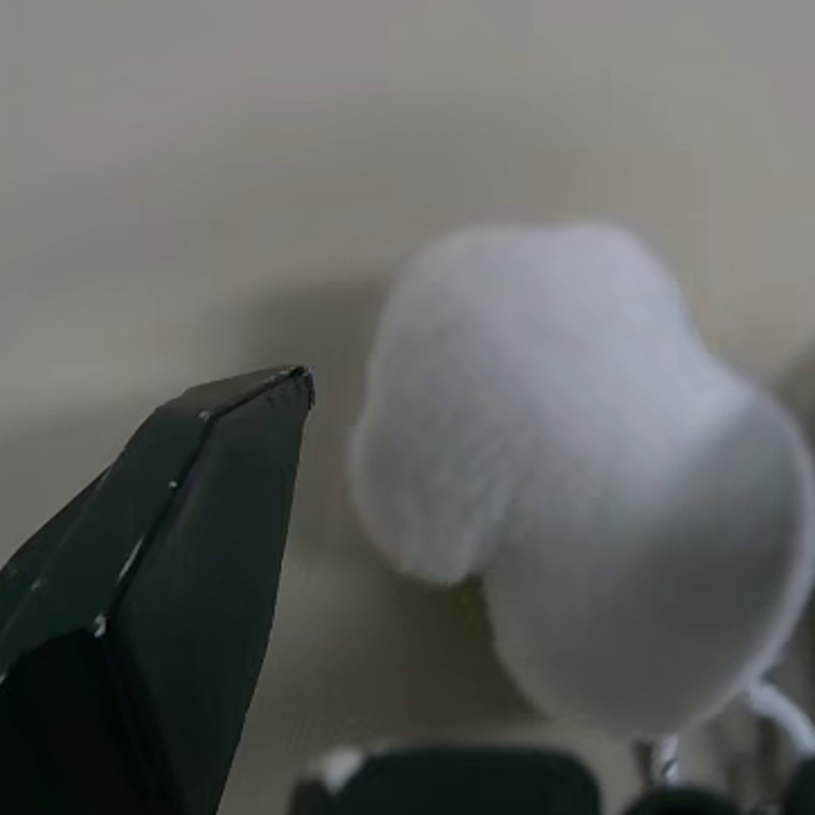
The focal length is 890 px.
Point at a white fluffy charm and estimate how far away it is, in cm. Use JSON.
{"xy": [557, 446], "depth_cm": 10.4}
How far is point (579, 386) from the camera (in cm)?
10.7
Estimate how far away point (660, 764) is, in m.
0.12
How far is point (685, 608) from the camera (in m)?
0.10
